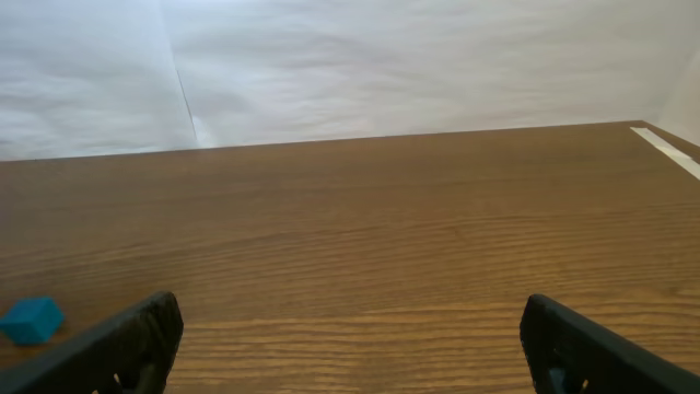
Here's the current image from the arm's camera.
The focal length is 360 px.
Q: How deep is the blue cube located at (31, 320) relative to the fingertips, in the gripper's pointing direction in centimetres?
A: The blue cube located at (31, 320) is 13.1cm ahead.
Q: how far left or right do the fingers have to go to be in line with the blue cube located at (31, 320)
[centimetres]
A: Just about 26.2cm left.
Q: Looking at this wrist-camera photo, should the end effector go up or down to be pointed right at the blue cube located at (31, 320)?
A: Needs to go down.
